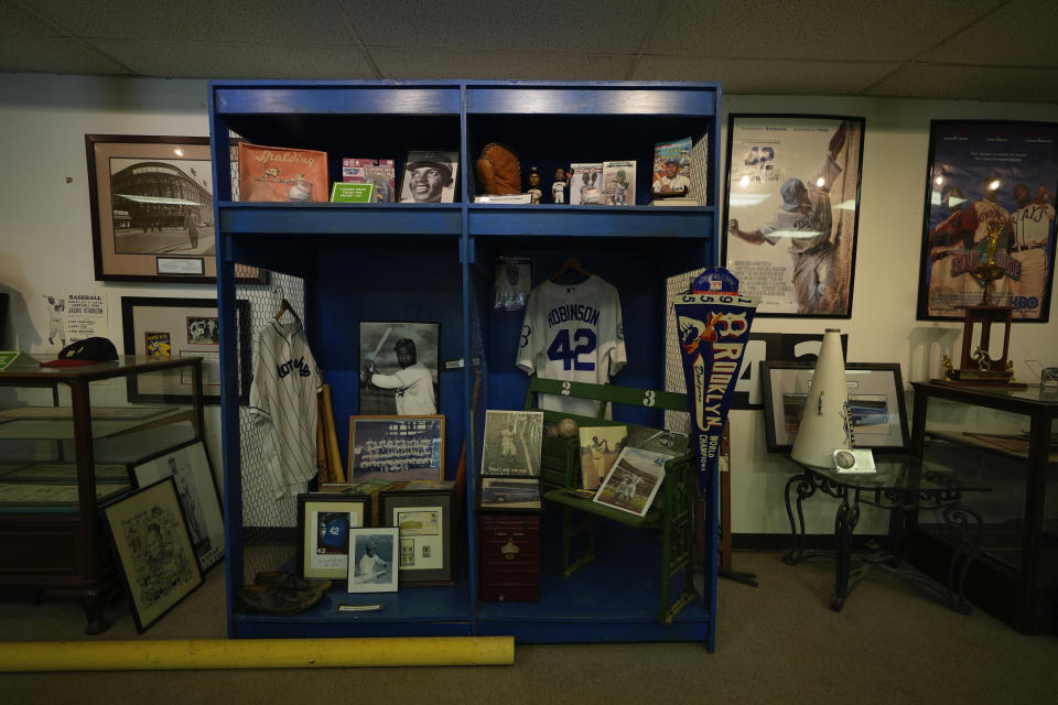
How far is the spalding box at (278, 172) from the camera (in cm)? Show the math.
Endpoints: (237, 172), (328, 172)
Physical size ~ 39.0 cm
Size in pixels = 328 - 237 = 91 px
Focal length ~ 450 px
Distance = focal length * physical size / size in pixels = 450 * 39.0 / 91 = 192.9 cm
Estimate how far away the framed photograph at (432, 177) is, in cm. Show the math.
Endpoints: (402, 177), (457, 177)
Physical size ~ 25.6 cm
Size in pixels = 457 - 402 = 55 px
Distance = focal length * physical size / size in pixels = 450 * 25.6 / 55 = 209.5 cm
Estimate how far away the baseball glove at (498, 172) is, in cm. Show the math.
Endpoints: (498, 143), (498, 195)
Physical size ~ 24.7 cm
Size in pixels = 195 - 143 = 52 px
Distance = focal length * physical size / size in pixels = 450 * 24.7 / 52 = 213.8 cm
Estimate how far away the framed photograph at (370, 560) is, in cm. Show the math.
Endpoints: (374, 527), (374, 593)
Physical size ~ 31.0 cm
Size in pixels = 593 - 527 = 66 px
Distance = focal length * physical size / size in pixels = 450 * 31.0 / 66 = 211.4 cm
